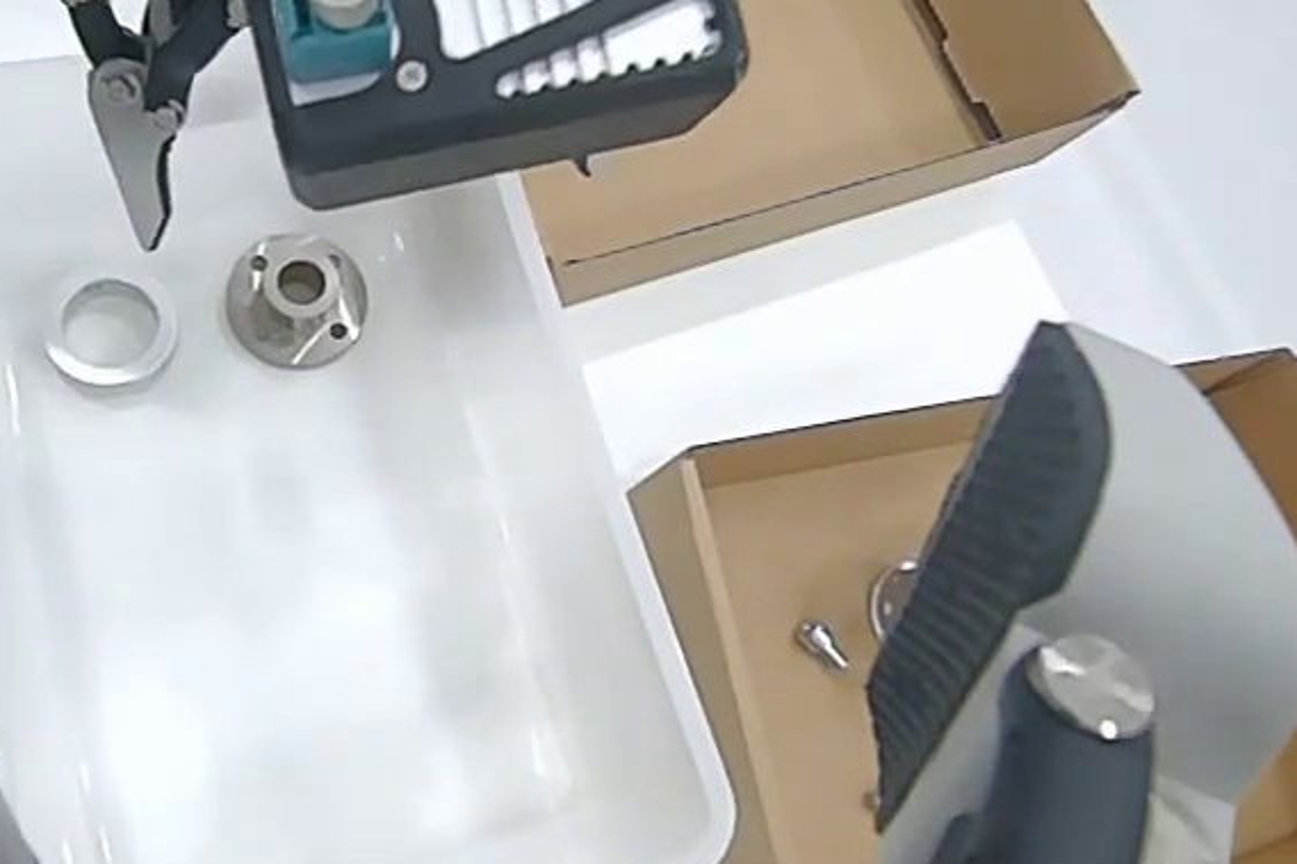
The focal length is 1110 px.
measured depth of the hub (inches)	17.0
the hub width (real) (inches)	2.1
